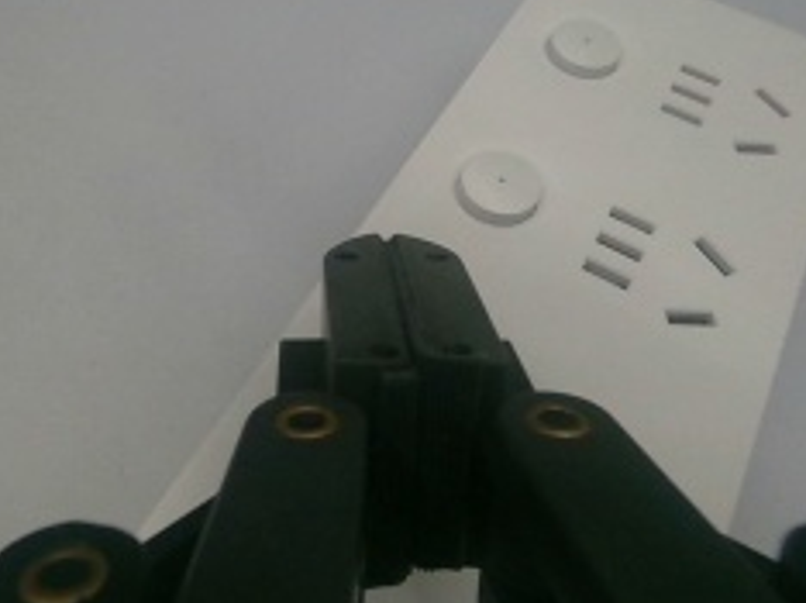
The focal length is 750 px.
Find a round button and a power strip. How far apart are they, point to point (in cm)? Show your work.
Round button: at (497, 180), depth ≈ 12.9 cm
Power strip: at (621, 167), depth ≈ 13.4 cm
Difference across the image ≈ 2.4 cm
Depth difference = 13.4 - 12.9 = 0.5 cm
Total distance = sqrt(difference across the image^2 + depth difference^2) = sqrt(2.4^2 + 0.5^2) = 2.5 cm
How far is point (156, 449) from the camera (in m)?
0.14
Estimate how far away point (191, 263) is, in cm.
15.9
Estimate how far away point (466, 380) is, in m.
0.07
